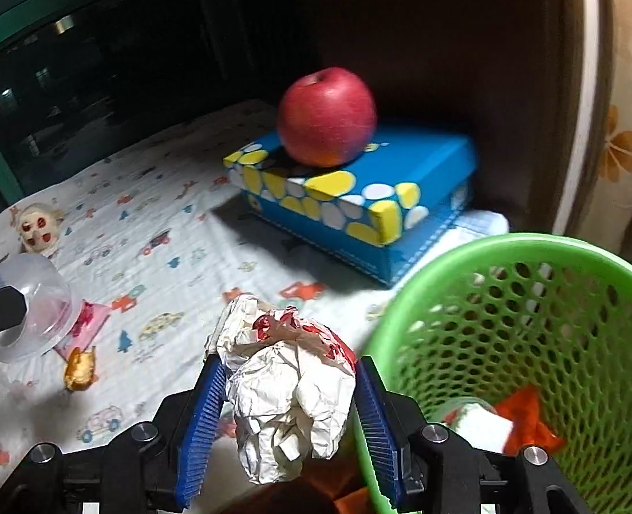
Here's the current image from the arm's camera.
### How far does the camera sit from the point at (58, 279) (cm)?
14.3 cm.

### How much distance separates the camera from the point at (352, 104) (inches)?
10.5 in.

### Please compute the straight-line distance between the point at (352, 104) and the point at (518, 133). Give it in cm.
15.3 cm.

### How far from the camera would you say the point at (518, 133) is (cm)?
26.8 cm.

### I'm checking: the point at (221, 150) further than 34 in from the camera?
No.

